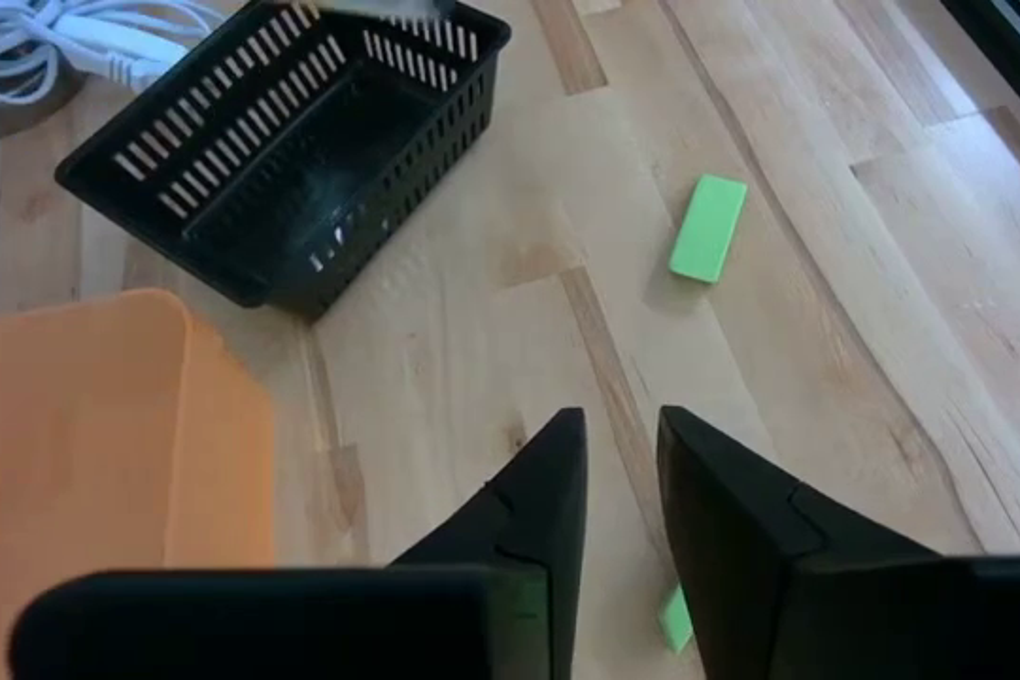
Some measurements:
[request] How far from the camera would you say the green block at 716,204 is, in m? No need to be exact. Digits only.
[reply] 0.27
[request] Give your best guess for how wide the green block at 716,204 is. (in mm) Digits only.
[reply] 21
